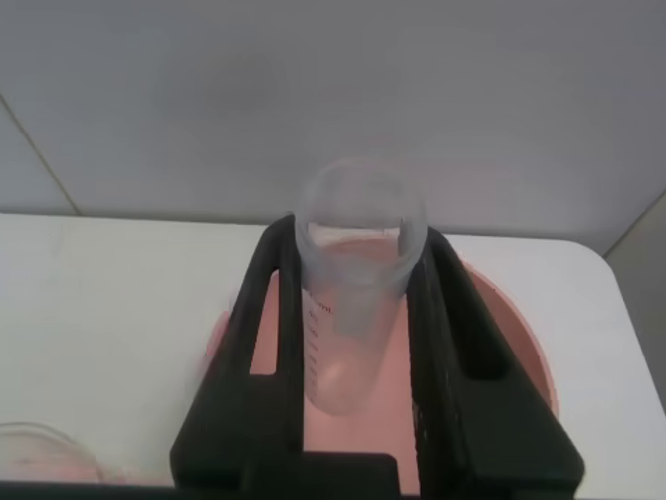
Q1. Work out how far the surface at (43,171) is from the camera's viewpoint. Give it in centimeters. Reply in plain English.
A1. The surface at (43,171) lies at roughly 29.7 centimeters from the camera.

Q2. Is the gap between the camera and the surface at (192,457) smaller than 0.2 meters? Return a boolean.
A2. True

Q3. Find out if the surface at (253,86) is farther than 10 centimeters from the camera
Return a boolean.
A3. True

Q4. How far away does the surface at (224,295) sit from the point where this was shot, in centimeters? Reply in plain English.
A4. Relative to the camera, the surface at (224,295) sits at a depth of 29.4 centimeters.

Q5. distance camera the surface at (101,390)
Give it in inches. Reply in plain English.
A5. Measured from the camera, the surface at (101,390) is 10.1 inches away.

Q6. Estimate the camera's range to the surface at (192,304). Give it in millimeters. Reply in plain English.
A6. Along the camera's viewing axis, the surface at (192,304) is 290 millimeters out.

